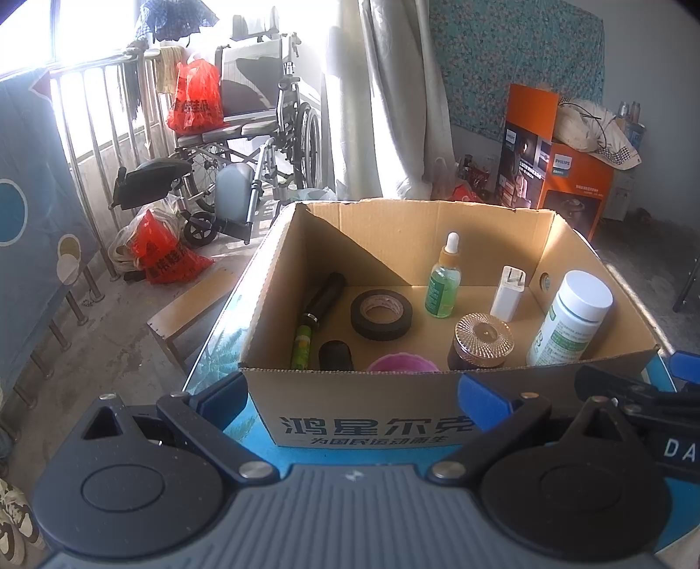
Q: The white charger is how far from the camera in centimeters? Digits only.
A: 33.6
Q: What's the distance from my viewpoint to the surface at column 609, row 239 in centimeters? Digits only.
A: 153.9
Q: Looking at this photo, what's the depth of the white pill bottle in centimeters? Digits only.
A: 23.7
